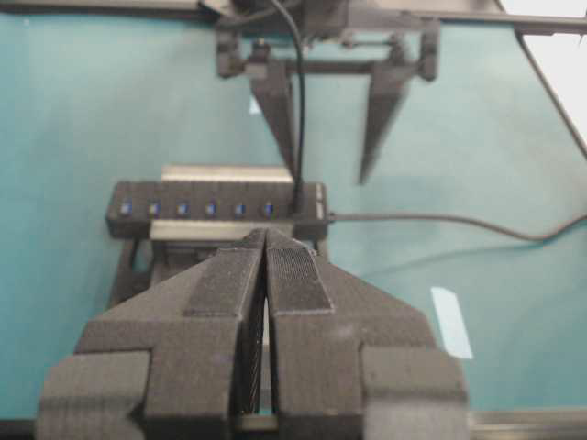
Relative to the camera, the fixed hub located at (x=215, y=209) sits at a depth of 17.1 in.
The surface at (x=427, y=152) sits 22.6 in from the camera.
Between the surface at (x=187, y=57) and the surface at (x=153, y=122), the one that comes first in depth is the surface at (x=153, y=122).
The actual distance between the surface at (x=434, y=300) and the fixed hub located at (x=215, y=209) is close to 7.1 in.
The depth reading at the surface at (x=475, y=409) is 15.2 in.
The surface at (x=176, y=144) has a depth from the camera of 22.5 in.
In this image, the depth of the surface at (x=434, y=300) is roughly 17.6 in.
